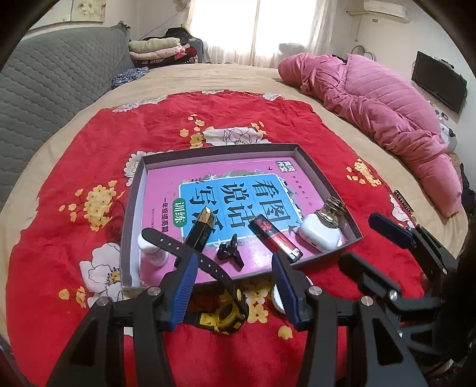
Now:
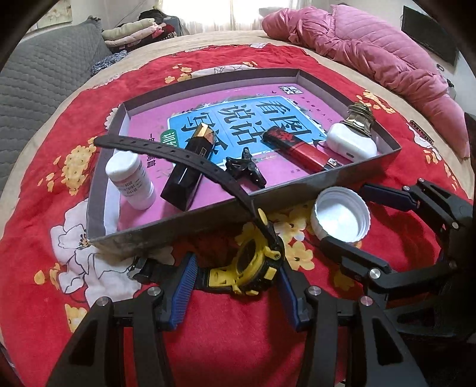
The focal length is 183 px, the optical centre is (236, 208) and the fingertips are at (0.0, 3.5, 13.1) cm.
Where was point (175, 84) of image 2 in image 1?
[188, 149]
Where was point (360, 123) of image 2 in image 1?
[330, 217]
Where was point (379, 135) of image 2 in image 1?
[348, 223]
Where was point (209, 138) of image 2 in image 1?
[210, 224]
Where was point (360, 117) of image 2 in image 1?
[330, 213]
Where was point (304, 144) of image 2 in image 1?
[279, 235]
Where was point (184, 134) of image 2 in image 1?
[191, 206]
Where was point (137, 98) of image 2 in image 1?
[155, 155]
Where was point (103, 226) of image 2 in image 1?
[130, 275]
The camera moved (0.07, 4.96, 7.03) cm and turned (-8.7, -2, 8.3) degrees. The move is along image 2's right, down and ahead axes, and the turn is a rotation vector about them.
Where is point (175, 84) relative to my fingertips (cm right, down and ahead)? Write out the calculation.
Match in image 1: (188, 149)
Lens distortion: too large to triangulate
Depth: about 21.2 cm
Right of the camera: about -8.8 cm
Down from the camera: about -18.2 cm
From the fingertips = (right, down, depth) - fingertips = (-8.8, -18.2, 21.2) - (0.0, 3.5, 13.1) = (-8.8, -21.7, 8.1) cm
Would closing now pinch that exact spot? no
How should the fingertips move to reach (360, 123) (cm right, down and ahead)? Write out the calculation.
Match in image 1: (330, 217)
Lens distortion: too large to triangulate
Depth: about 14.4 cm
Right of the camera: about 13.1 cm
Down from the camera: about -8.9 cm
From the fingertips = (right, down, depth) - fingertips = (13.1, -8.9, 14.4) - (0.0, 3.5, 13.1) = (13.1, -12.4, 1.3) cm
Would closing now pinch that exact spot? no
